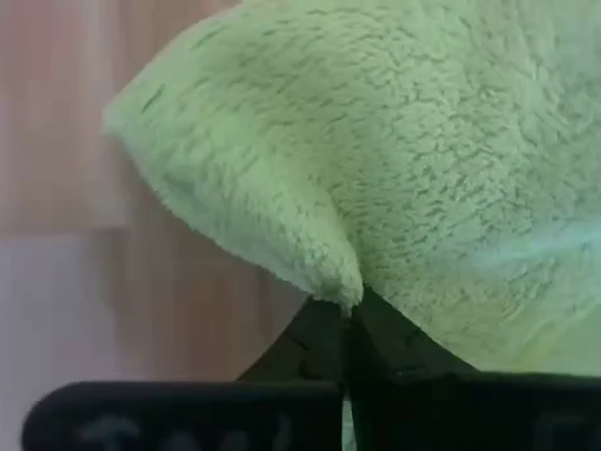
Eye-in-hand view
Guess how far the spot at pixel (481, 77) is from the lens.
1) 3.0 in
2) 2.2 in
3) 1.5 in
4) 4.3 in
4
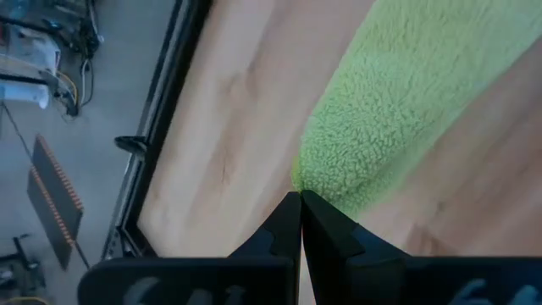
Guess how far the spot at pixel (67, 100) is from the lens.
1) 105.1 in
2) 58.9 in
1
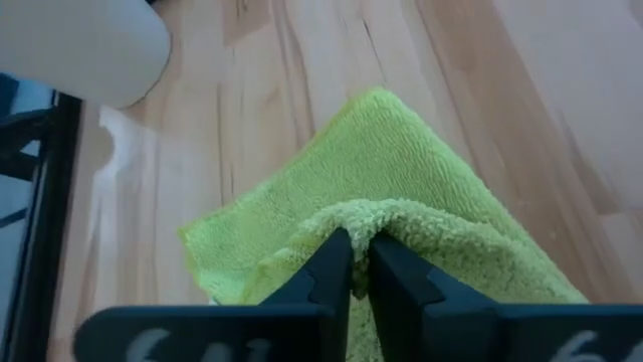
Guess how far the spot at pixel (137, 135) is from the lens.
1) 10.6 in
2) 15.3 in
1
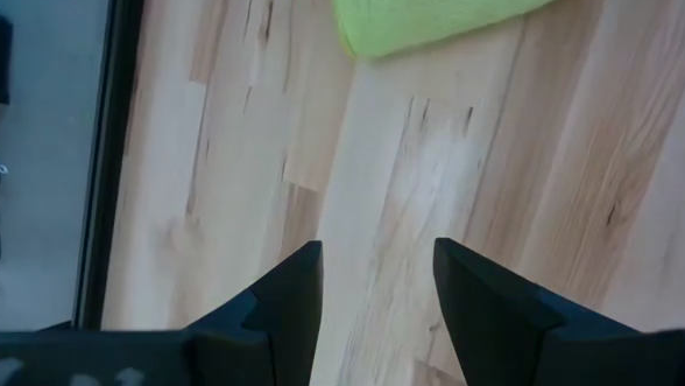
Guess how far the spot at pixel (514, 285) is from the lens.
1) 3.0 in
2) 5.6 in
1
